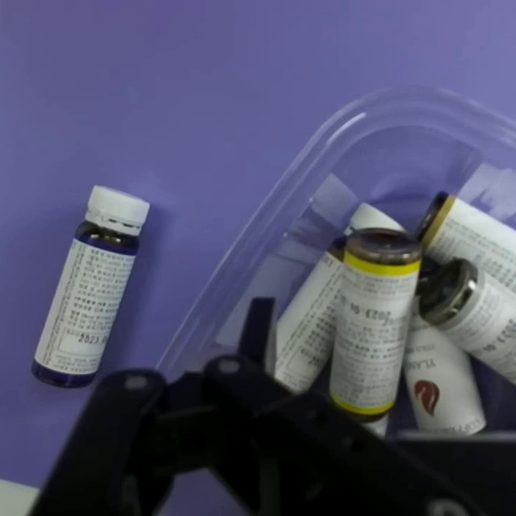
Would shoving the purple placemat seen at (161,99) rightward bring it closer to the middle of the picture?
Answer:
yes
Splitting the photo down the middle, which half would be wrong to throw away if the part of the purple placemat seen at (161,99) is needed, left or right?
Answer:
left
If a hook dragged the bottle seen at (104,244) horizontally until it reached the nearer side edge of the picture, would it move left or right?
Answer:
left
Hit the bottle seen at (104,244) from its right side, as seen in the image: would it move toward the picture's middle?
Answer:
no
